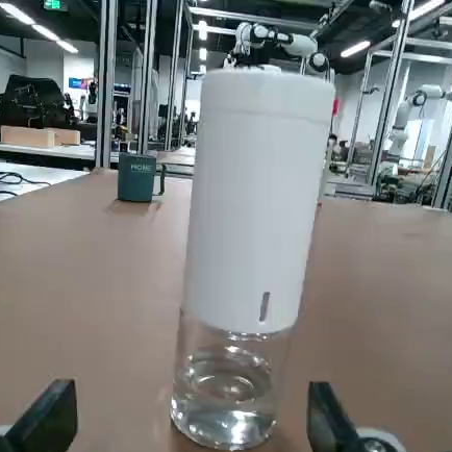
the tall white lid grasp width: 6 centimetres
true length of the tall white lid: 11 centimetres
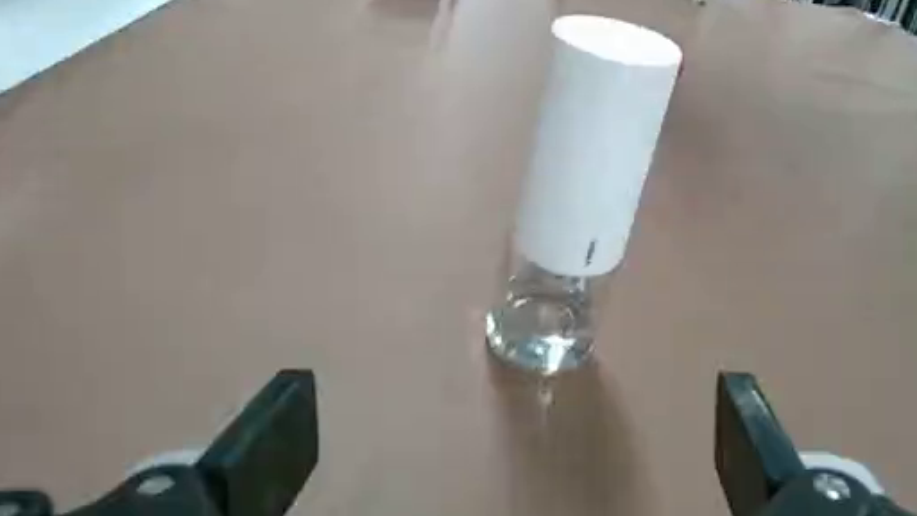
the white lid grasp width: 5 centimetres
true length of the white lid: 12 centimetres
